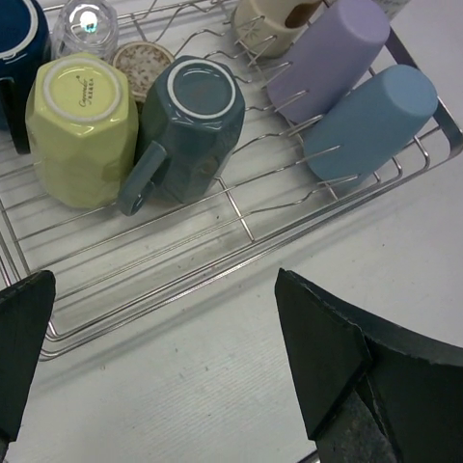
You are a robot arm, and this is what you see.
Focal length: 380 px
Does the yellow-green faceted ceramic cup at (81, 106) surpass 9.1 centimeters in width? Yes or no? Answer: No
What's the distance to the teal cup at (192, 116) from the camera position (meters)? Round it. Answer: 0.25 meters
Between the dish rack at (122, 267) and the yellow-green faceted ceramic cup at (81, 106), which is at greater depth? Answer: The dish rack
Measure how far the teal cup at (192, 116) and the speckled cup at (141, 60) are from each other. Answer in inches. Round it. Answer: 5 inches
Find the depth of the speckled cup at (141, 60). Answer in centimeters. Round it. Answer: 34 centimeters
